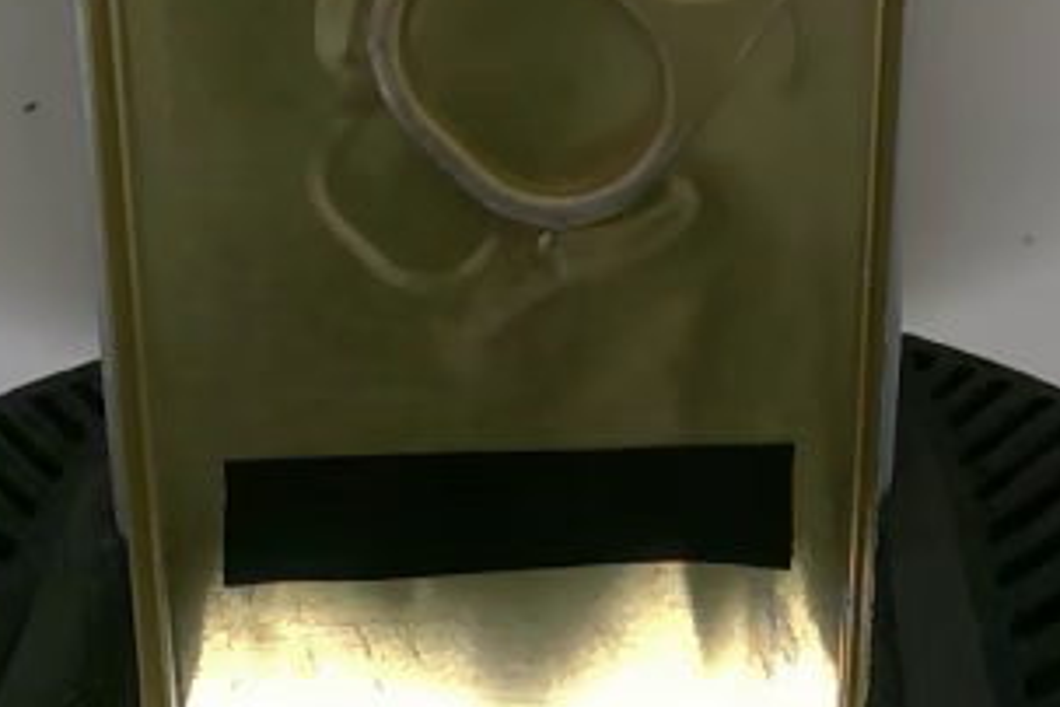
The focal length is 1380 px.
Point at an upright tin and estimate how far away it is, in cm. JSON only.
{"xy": [519, 323], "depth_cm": 9.6}
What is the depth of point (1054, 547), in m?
0.089
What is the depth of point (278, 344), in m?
0.095
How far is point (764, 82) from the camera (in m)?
0.094
